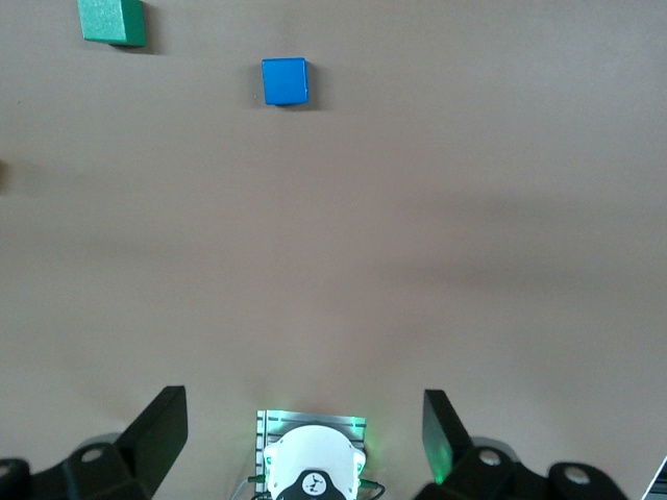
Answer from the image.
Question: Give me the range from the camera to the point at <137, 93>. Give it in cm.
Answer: Around 51.4 cm.

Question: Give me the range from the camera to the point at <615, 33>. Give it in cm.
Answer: Around 49.0 cm.

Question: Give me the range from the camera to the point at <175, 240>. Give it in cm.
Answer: Around 59.2 cm.

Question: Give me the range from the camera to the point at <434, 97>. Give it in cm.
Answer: Around 51.8 cm.

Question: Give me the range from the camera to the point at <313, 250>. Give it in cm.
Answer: Around 59.9 cm.

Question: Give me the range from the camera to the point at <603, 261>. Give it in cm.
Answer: Around 60.6 cm.

